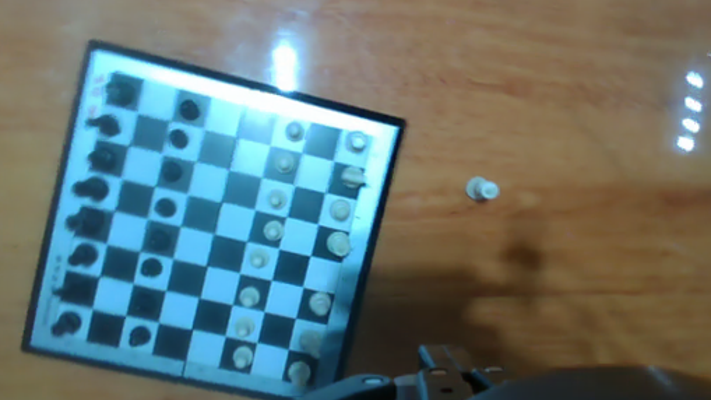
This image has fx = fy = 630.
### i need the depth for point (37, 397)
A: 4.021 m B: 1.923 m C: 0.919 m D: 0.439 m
D

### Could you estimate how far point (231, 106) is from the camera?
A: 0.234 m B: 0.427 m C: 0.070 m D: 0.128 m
B

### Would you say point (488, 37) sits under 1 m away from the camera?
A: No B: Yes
B

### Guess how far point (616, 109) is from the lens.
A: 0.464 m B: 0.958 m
A

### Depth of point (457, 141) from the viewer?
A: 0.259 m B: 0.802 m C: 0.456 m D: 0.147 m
C

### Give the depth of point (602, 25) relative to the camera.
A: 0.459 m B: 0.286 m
A

